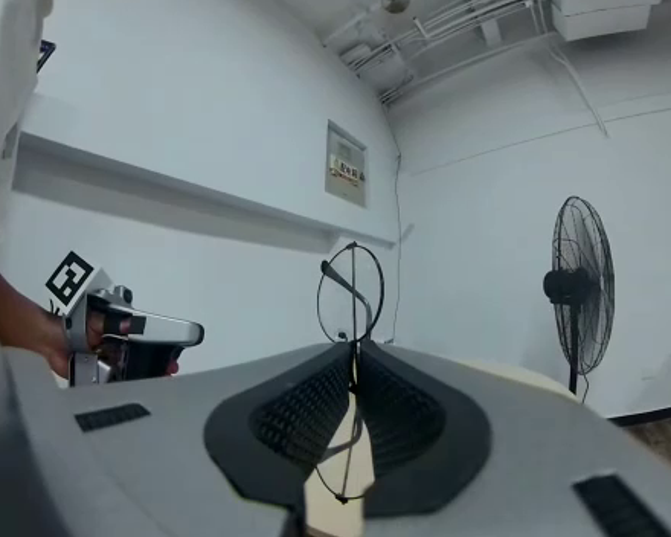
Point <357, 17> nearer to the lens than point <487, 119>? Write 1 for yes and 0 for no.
1

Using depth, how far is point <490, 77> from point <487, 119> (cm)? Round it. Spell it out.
Forty-nine centimetres

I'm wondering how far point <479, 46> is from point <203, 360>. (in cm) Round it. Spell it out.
Three hundred seventeen centimetres

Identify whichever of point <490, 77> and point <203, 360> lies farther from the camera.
Point <490, 77>

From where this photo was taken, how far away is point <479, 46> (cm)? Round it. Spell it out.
One hundred thirty-two centimetres

